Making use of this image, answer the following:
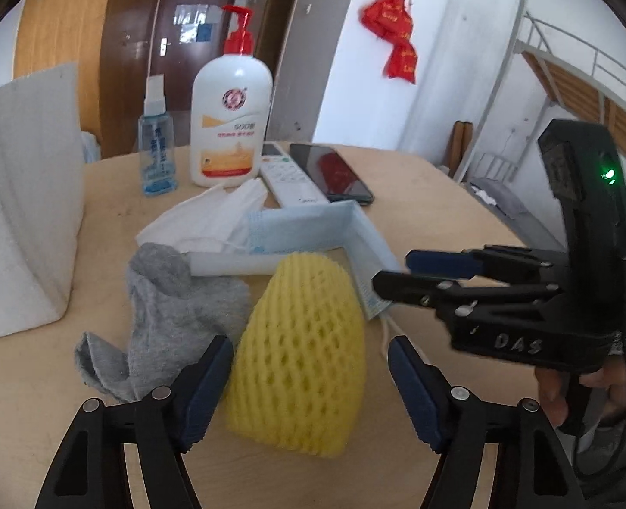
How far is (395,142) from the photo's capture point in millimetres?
1857

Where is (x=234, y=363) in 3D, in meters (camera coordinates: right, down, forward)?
(-0.034, 0.046, 0.104)

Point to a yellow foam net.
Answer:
(300, 357)

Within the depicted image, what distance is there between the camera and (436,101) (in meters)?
1.707

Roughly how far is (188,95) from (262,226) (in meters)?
3.964

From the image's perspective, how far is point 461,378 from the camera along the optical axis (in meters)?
0.166

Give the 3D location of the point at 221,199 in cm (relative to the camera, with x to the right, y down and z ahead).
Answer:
(-8.4, -5.1, 23.1)

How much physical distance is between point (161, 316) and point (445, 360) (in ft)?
0.643

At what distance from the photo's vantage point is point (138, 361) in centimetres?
9.2

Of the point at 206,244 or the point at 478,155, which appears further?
the point at 478,155

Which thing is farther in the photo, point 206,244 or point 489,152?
point 489,152

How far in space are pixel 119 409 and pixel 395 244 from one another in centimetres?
27.1

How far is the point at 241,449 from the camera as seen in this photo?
10.7 cm

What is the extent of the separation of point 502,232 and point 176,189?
0.524 m

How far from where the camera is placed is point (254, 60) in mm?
202

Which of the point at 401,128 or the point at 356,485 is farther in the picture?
the point at 401,128

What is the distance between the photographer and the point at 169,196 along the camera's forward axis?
25.1 centimetres

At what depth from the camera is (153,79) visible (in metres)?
0.178
